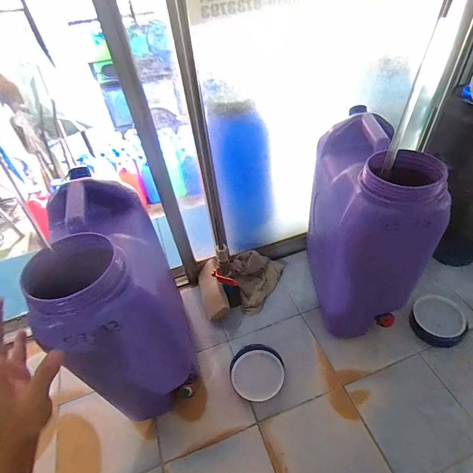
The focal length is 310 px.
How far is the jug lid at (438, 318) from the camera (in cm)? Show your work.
Edge pixels: (409, 322), (467, 322)
True span ~ 14.0 cm
Span in the image = 467 - 409 = 58 px
Depth = focal length * true span / span in the image = 310 * 14.0 / 58 = 74.8 cm
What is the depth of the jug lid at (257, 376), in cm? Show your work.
Edge pixels: (257, 344), (257, 402)
True span ~ 13.3 cm
Span in the image = 402 - 344 = 58 px
Depth = focal length * true span / span in the image = 310 * 13.3 / 58 = 71.1 cm
